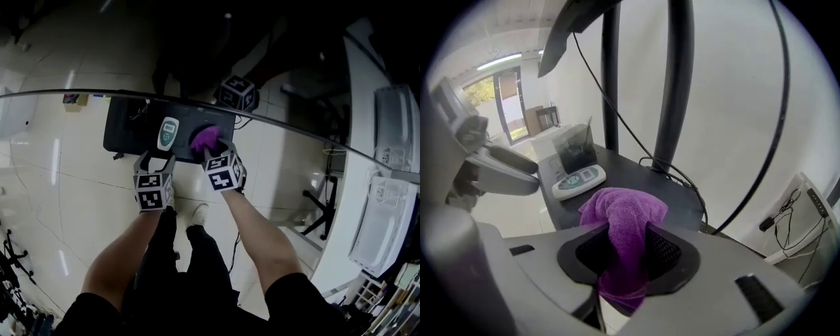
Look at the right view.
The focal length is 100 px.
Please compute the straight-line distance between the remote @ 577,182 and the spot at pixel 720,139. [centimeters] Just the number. 58.4
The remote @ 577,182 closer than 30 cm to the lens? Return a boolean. true
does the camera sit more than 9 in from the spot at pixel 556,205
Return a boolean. false
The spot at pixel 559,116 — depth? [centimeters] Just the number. 181.1
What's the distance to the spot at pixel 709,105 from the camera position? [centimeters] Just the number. 34.8
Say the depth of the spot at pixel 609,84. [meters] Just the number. 0.232
